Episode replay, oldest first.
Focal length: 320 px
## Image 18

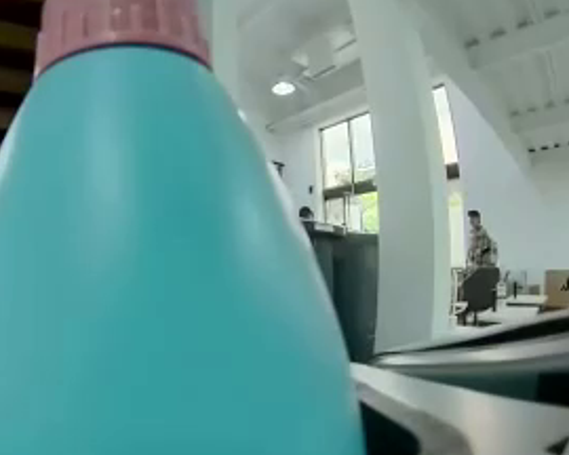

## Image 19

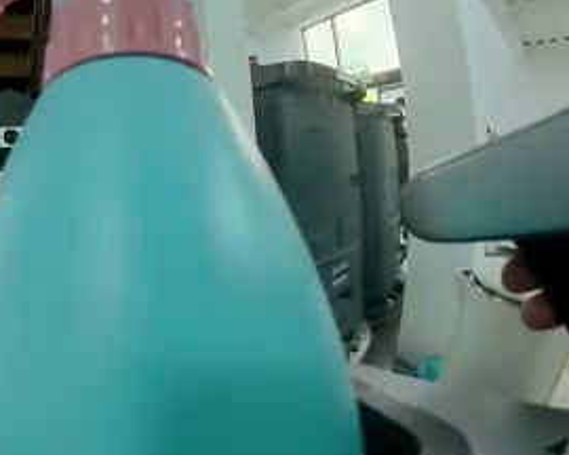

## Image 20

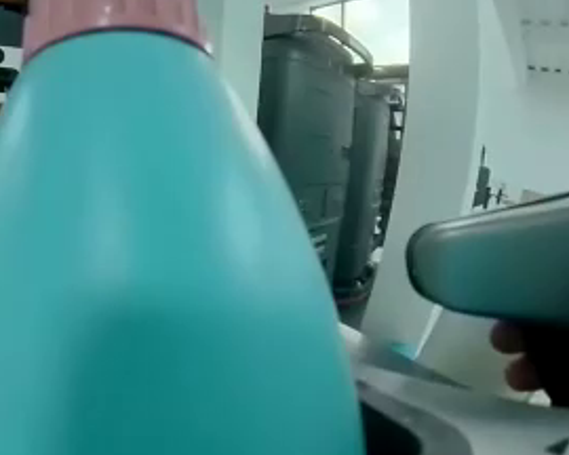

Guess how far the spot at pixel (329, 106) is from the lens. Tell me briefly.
Its depth is about 0.9 m.
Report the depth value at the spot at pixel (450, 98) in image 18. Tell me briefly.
The spot at pixel (450, 98) in image 18 sits about 6.1 m away.
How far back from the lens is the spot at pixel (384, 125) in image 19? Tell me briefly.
I'd estimate 1.5 m.
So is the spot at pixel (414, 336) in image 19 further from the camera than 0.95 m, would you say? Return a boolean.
true
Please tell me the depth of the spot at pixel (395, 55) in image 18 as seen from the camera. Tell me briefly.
I'd estimate 1.4 m.
